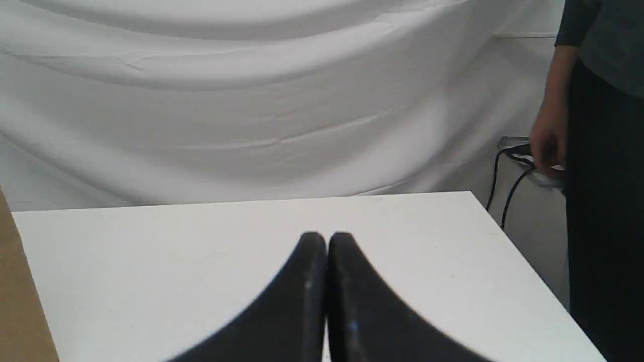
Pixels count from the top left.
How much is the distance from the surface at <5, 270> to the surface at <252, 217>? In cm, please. approx. 32.7 centimetres
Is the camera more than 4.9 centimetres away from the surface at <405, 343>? yes
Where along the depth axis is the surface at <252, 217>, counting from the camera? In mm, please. approx. 647 millimetres
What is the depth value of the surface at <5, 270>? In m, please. approx. 0.351 metres
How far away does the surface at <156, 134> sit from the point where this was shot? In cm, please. approx. 115.7 centimetres
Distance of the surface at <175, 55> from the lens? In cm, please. approx. 107.1 centimetres
